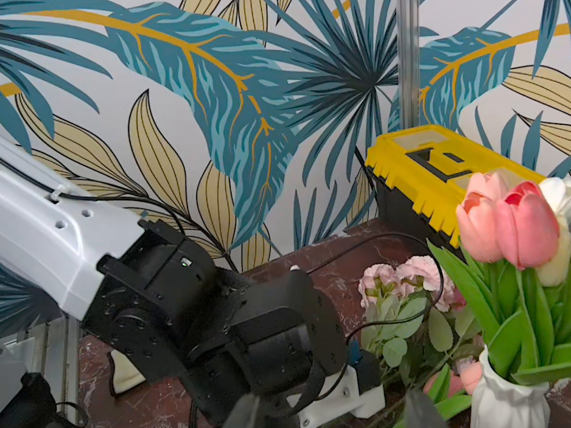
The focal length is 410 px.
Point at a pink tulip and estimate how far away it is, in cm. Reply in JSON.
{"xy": [525, 224], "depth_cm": 23.7}
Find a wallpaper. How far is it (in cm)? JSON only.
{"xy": [557, 24], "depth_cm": 61.4}
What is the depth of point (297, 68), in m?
0.789
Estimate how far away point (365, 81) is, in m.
0.876
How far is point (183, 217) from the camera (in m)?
0.765
